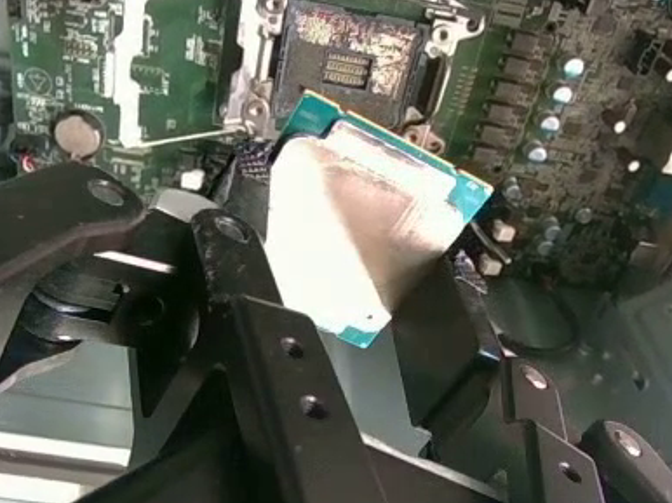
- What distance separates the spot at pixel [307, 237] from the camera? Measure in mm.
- 140 millimetres from the camera.
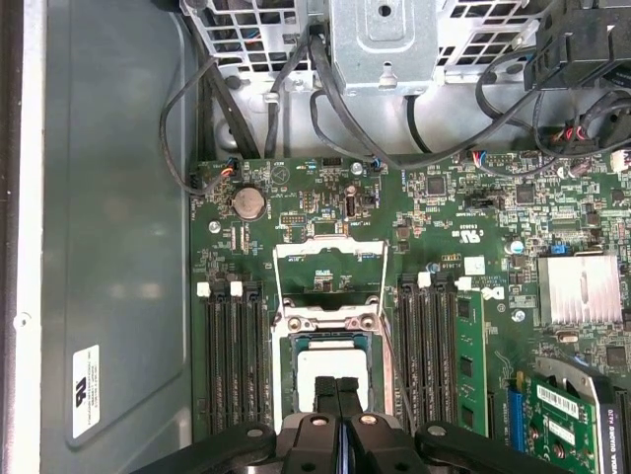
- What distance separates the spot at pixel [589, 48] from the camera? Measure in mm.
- 183 millimetres from the camera.
